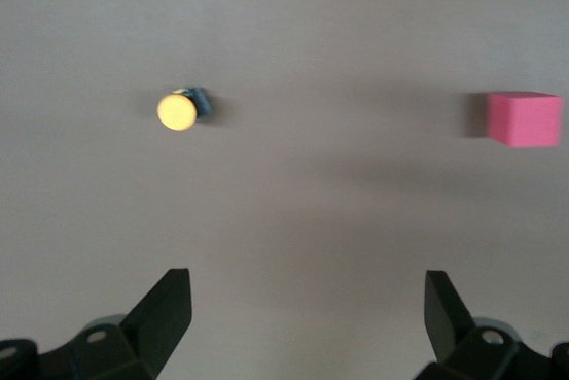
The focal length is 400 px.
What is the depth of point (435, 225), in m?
0.558
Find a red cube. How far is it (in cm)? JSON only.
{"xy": [525, 119], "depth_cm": 47.0}
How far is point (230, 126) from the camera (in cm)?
51.0
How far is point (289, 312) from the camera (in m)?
0.577
